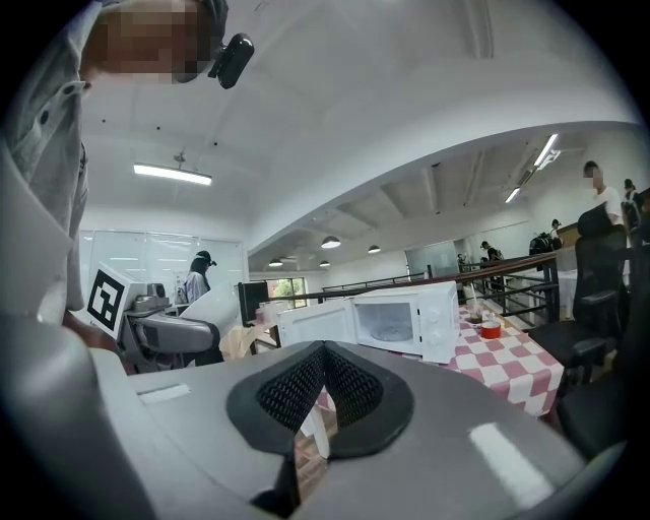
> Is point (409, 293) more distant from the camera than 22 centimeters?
Yes.
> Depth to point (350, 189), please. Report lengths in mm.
1740 millimeters.
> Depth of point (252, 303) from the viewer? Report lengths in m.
1.809 meters.
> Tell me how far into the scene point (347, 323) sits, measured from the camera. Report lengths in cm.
69.9 centimeters.
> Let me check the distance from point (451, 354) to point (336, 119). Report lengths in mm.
2958 millimeters.
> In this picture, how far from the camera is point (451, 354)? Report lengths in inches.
15.5 inches.
